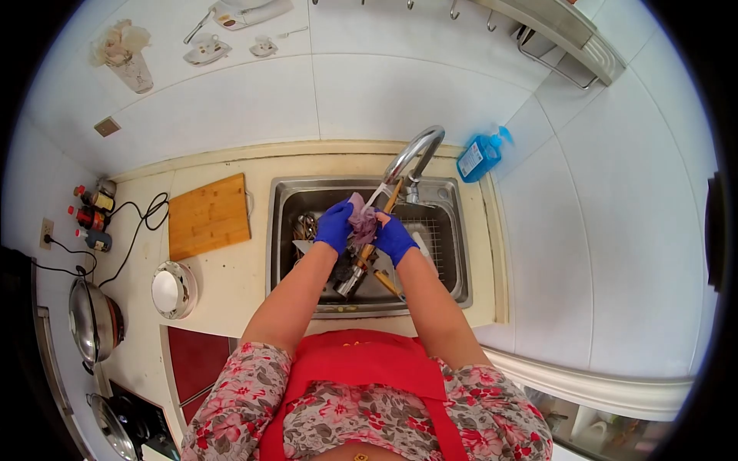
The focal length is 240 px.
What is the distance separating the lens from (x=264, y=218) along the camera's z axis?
26.49 inches

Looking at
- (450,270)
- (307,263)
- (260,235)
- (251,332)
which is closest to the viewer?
(251,332)

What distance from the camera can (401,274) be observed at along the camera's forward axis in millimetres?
455

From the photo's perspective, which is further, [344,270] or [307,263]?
[344,270]

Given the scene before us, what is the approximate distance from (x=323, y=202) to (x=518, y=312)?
2.398 feet

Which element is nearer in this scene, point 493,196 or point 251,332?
point 251,332

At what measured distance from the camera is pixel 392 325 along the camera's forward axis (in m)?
0.595

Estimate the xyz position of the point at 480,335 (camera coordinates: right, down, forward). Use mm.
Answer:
(392, 341, 666)

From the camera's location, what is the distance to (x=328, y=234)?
44.9 centimetres

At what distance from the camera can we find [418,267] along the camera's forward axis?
427 millimetres

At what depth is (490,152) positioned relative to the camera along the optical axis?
64.5cm

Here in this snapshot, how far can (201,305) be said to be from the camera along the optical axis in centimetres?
60.6

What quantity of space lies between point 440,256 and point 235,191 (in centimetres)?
71.6

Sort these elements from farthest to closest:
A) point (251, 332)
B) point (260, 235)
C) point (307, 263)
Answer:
point (260, 235) → point (307, 263) → point (251, 332)

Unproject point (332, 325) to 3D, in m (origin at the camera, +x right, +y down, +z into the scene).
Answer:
(-0.082, 0.249, 0.601)

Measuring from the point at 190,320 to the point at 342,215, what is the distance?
0.636 meters

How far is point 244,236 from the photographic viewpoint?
649 millimetres

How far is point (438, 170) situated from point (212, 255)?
0.794m

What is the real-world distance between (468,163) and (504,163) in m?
0.122

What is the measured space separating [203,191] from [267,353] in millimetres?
628

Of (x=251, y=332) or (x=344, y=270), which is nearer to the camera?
(x=251, y=332)

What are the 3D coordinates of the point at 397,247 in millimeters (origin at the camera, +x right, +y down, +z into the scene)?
(71, 30, 471)

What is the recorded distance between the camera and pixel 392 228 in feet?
1.624
